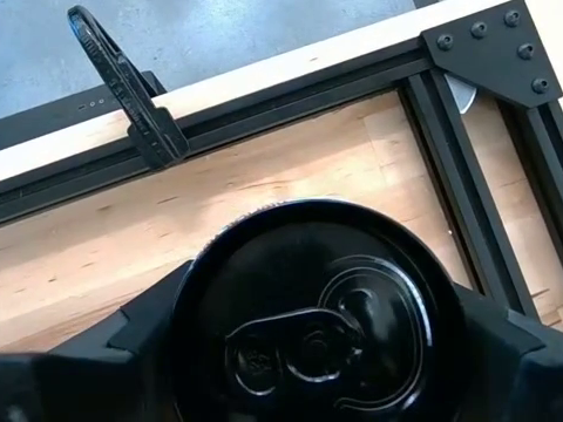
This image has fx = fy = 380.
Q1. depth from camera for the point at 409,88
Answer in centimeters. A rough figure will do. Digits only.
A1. 22

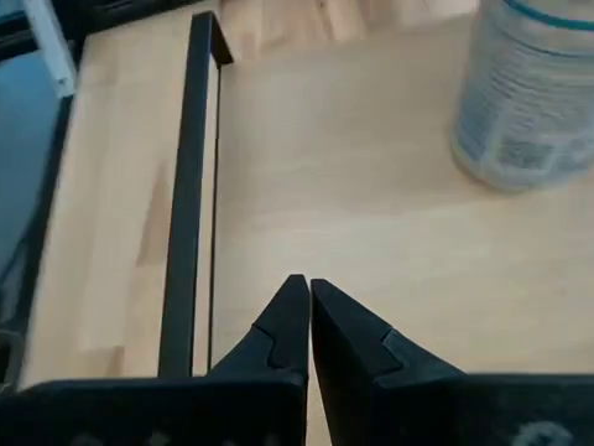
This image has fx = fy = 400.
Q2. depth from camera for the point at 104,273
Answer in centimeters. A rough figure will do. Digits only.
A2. 36

